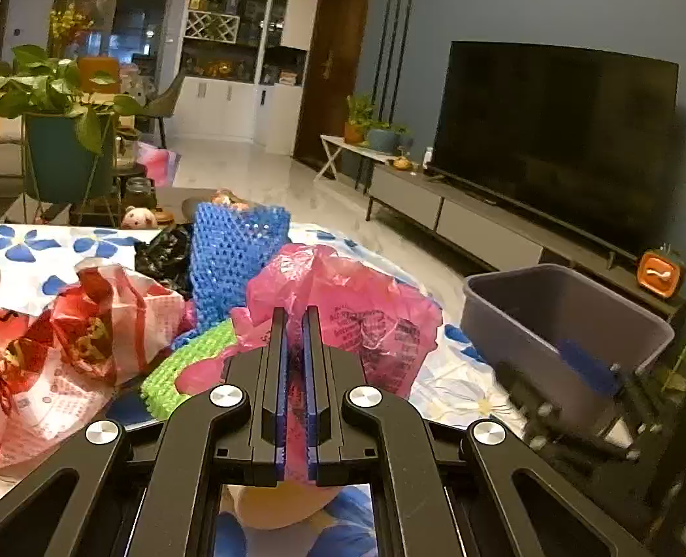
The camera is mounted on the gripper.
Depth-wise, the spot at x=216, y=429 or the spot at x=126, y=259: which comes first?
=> the spot at x=216, y=429
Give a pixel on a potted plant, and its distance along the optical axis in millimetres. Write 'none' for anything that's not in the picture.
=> x=65, y=133, 466 millimeters
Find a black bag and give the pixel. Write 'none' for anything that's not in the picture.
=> x=164, y=254
